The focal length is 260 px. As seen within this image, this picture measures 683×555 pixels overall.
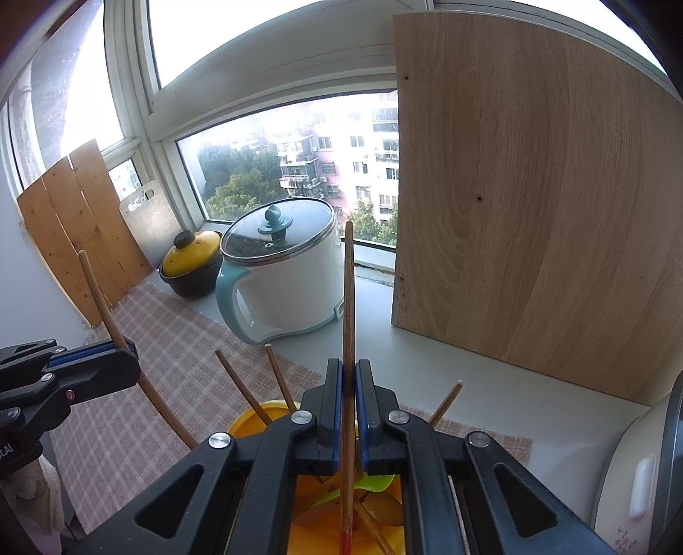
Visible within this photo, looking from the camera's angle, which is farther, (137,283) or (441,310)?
(137,283)

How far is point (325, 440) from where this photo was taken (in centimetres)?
7.2

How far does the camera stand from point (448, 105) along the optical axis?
0.617 ft

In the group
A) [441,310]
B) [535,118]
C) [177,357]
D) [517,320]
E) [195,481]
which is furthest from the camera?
[177,357]

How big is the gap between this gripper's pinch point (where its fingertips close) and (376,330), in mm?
263

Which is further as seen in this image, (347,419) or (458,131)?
(458,131)

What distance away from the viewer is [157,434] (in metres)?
0.28

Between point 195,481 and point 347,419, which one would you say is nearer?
point 195,481

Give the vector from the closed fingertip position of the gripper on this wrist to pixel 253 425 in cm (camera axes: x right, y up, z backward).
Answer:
(-6.9, -6.1, -4.5)

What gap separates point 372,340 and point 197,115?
0.54 m

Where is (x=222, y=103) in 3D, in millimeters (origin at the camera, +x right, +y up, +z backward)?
(-213, 339, -332)

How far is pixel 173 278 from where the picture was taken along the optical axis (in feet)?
1.43

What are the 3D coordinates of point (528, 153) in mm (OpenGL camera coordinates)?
(172, 133, -172)

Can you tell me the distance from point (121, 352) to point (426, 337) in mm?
359

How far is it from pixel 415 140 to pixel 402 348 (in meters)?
0.27

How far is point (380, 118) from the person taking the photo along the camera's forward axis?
0.32 m

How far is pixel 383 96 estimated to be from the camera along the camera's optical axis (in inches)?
11.24

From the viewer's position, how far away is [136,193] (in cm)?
51.4

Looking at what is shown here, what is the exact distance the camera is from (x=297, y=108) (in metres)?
0.36

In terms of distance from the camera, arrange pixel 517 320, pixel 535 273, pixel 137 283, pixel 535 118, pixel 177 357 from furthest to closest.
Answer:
pixel 137 283, pixel 177 357, pixel 517 320, pixel 535 273, pixel 535 118

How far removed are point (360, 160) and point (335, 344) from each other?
29.7 cm

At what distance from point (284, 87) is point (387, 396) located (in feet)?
1.32

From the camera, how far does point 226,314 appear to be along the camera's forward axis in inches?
12.32

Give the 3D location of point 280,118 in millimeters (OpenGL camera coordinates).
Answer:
(-115, 326, -389)

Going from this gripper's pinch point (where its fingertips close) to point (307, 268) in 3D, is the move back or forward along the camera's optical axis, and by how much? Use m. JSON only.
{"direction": "forward", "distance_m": 0.193}

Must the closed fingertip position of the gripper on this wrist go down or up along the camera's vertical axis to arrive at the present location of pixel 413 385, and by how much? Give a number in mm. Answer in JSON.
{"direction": "down", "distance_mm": 77}

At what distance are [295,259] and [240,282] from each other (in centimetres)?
7.3
